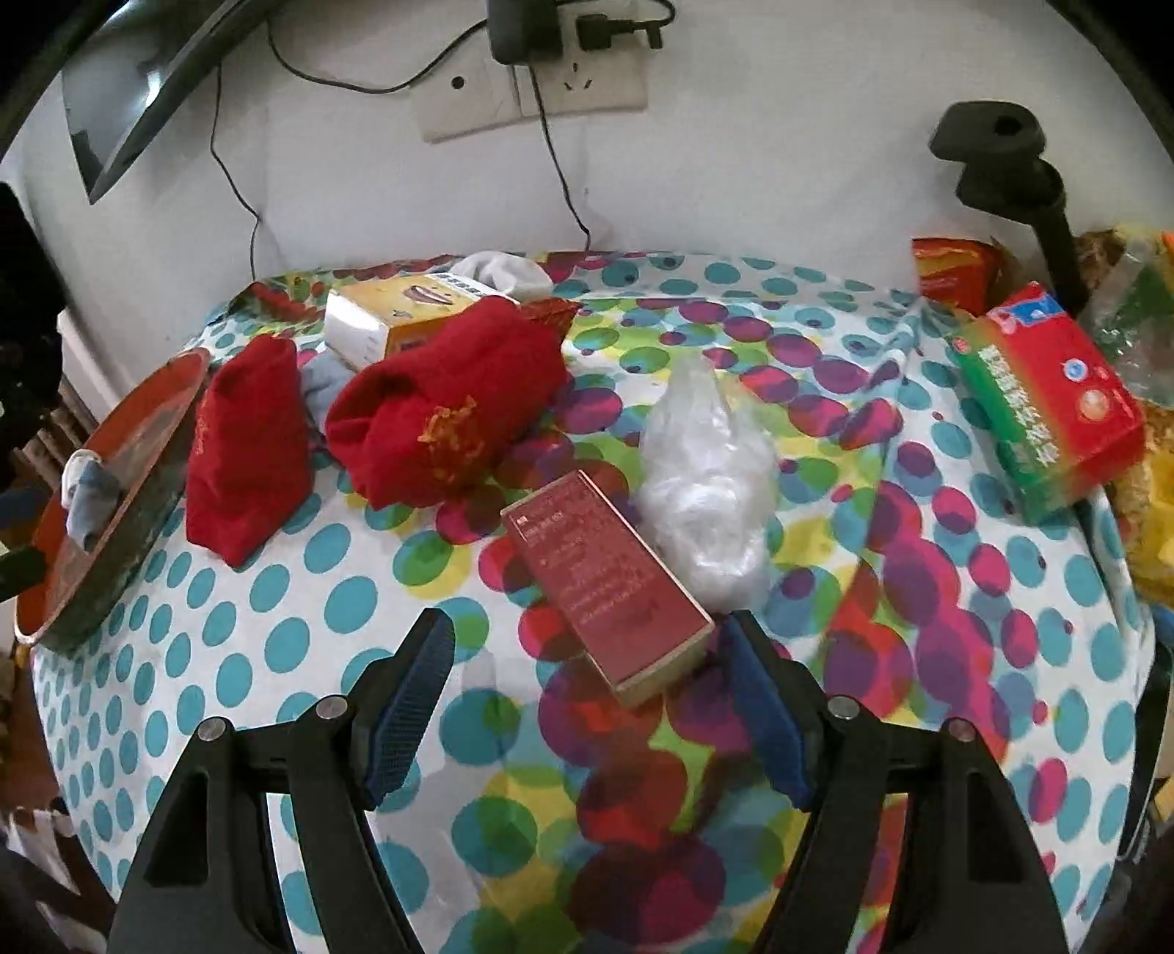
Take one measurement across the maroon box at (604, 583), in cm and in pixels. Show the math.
Physical span ≈ 2.7 cm
Edges: (562, 614), (652, 550)
Apparent span = √((652 - 562)² + (614 - 550)²) = 110 px
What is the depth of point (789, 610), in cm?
11.4
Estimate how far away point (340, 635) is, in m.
0.139
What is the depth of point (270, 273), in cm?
35.1
